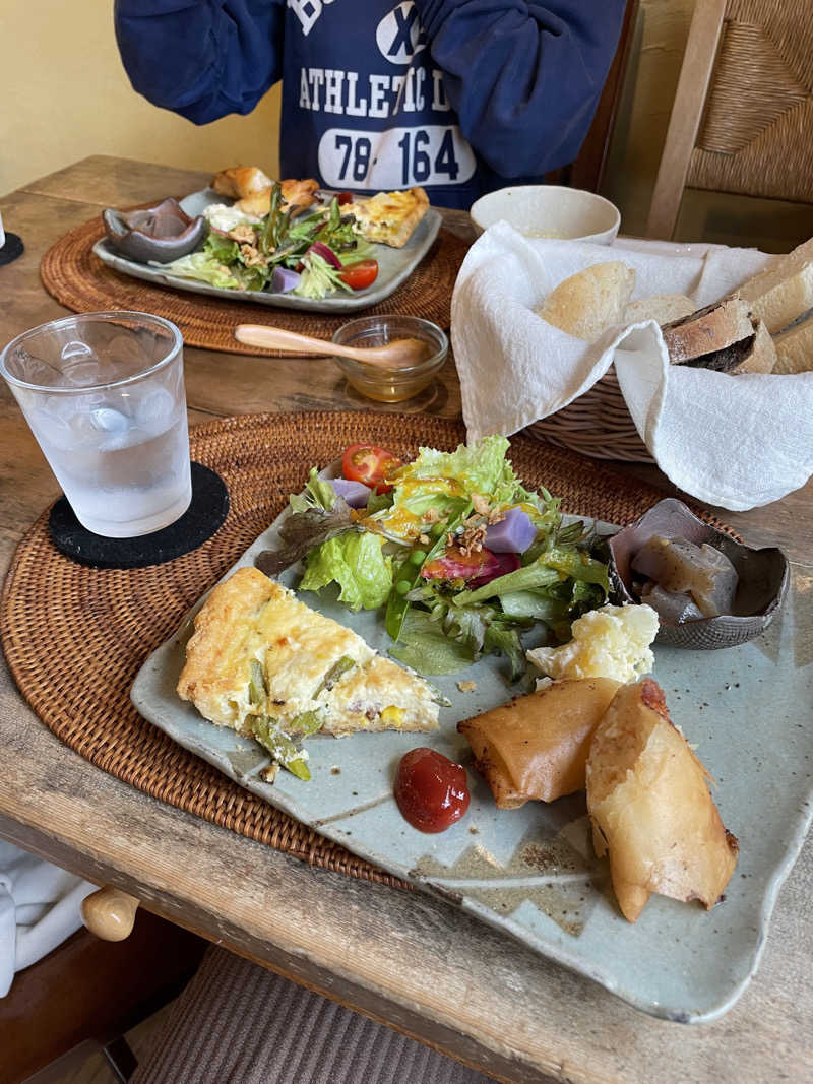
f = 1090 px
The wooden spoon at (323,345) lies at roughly 66.8 cm from the camera.
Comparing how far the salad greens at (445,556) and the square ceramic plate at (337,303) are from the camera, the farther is the square ceramic plate.
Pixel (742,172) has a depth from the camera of 91.9 cm.
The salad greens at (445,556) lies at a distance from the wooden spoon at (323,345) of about 20.0 cm.
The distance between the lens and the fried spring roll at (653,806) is 42.0 cm.
